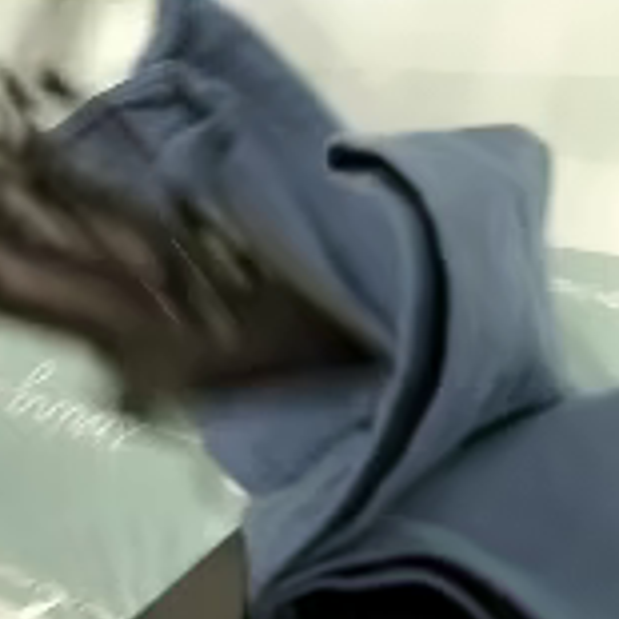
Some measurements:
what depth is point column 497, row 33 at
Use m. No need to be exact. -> 0.47
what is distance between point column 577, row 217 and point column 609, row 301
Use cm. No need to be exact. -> 4
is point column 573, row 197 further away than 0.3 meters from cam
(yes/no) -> yes
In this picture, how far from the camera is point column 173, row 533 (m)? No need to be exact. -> 0.52
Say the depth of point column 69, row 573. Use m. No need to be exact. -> 0.55
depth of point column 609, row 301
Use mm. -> 426
